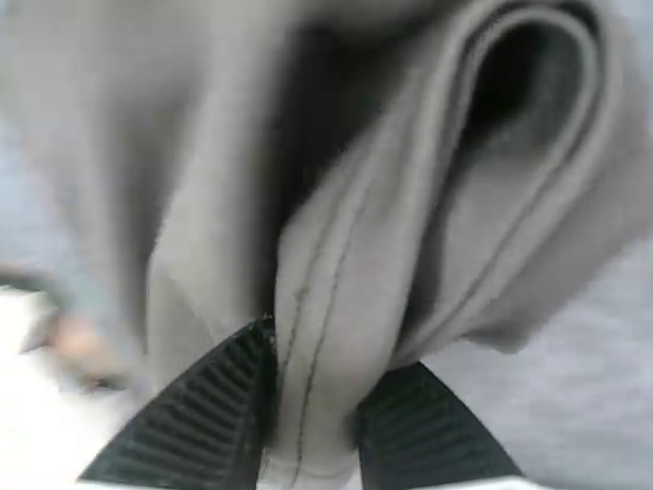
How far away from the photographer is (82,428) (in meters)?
0.232

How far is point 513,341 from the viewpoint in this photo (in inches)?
6.90

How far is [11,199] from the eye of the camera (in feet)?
0.635

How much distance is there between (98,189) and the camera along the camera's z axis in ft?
0.551

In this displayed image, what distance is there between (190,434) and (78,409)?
167mm

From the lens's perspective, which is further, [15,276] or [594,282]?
[15,276]

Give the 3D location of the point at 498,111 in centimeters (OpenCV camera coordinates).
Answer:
(3.7, -2.9, 11.3)

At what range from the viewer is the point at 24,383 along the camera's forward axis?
0.734 feet

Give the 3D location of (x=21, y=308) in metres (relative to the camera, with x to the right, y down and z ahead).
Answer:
(-0.116, 0.024, 0.209)

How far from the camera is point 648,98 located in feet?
0.417

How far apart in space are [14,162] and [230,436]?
0.142 meters

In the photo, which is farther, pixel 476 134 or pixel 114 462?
pixel 476 134

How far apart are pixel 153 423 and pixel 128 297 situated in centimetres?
10.7

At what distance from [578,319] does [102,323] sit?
0.579ft

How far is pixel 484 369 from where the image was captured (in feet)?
0.609

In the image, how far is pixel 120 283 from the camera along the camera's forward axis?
189 millimetres

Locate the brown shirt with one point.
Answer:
(435, 230)

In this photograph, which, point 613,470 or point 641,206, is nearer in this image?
point 641,206
